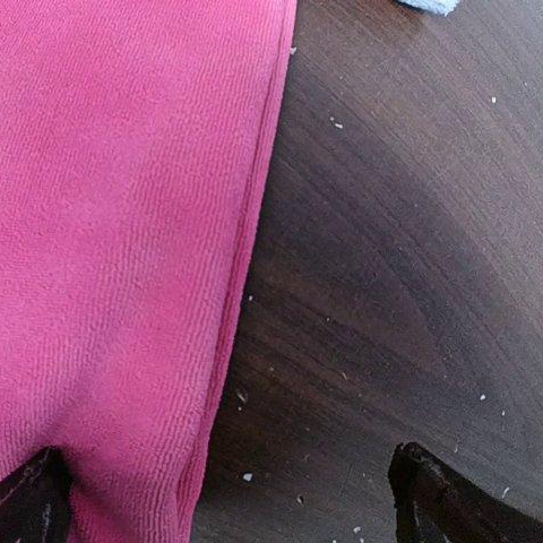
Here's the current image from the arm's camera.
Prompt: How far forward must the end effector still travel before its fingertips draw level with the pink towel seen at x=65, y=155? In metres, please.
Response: Approx. 0.036 metres.

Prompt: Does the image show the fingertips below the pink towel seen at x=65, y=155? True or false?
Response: True.

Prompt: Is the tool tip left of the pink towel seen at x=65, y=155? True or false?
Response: False.

